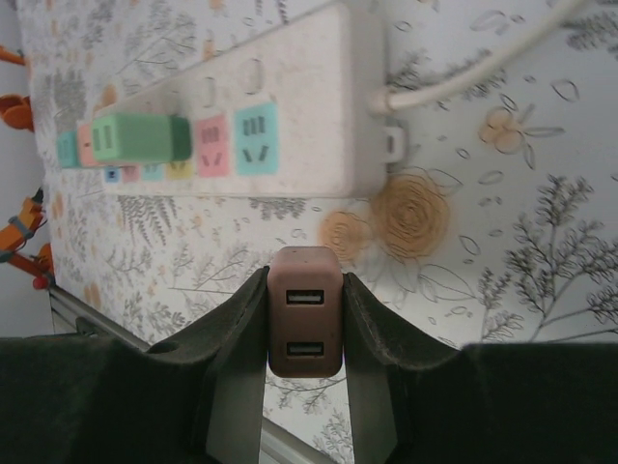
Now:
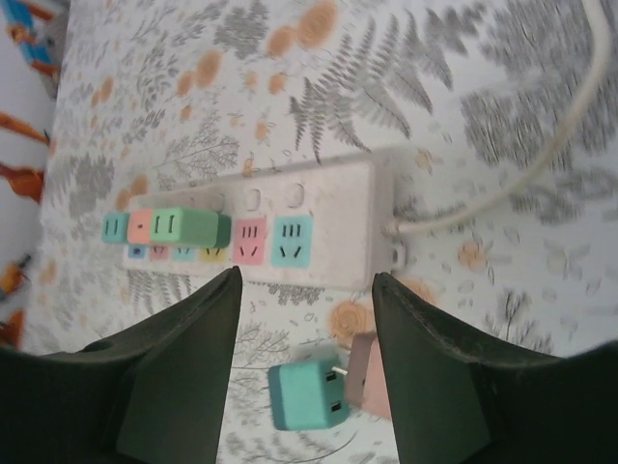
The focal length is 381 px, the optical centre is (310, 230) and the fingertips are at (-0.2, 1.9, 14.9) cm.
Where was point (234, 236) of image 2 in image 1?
[195, 143]
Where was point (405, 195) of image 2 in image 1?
[400, 51]
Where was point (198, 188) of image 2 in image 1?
[152, 87]
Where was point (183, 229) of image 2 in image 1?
[123, 141]
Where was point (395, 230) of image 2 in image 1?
[385, 106]
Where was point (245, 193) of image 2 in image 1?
[198, 85]
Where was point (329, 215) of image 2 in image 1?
[295, 96]
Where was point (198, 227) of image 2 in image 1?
[143, 136]
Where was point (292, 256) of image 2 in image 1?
[258, 160]
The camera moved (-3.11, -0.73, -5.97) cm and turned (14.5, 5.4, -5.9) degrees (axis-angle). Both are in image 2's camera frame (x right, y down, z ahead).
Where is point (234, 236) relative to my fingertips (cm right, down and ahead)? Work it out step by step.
Match in image 1: (195, 143)
Lens distortion: small
Without the rotation = (195, 143) rotated by (-14.5, -5.4, 5.9) degrees = (163, 226)
Disparity in x = 163 - 234 = -71 px
Pixels from centre = 163 - 310 = -147 px
Depth = (focal length * move right - pixels from centre * move ahead) / disparity = (381 * (-3.11) - (-147) * (-5.97)) / (-71) = (-1184.91 - 877.59) / (-71) = -2062.5 / (-71) = 29.0 cm
Right of the camera = (x - centre x) * depth / focal length = (234 - 310) * 29.0 / 381 = -5.8 cm
Down from the camera = (y - centre y) * depth / focal length = (236 - 230) * 29.0 / 381 = 0.5 cm
From the fingertips = (right, down, depth) - fingertips = (-5.8, 0.5, 29.0) - (-0.2, 1.9, 14.9) = (-5.6, -1.4, 14.1) cm
Would the fingertips close on that exact spot? no
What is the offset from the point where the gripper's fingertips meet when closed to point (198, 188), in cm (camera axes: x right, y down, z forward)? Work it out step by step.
Match in image 1: (152, 87)
Lens distortion: small
Without the rotation = (152, 87) rotated by (-14.5, -5.4, 5.9) degrees = (131, 169)
Disparity in x = 131 - 198 = -67 px
Pixels from centre = 131 - 310 = -179 px
Depth = (focal length * move right - pixels from centre * move ahead) / disparity = (381 * (-3.11) - (-179) * (-5.97)) / (-67) = (-1184.91 - 1068.63) / (-67) = -2253.54 / (-67) = 33.6 cm
Right of the camera: about -10.0 cm
Down from the camera: about -3.8 cm
From the fingertips = (right, down, depth) - fingertips = (-10.0, -3.8, 33.6) - (-0.2, 1.9, 14.9) = (-9.8, -5.7, 18.7) cm
Would the fingertips close on that exact spot? no
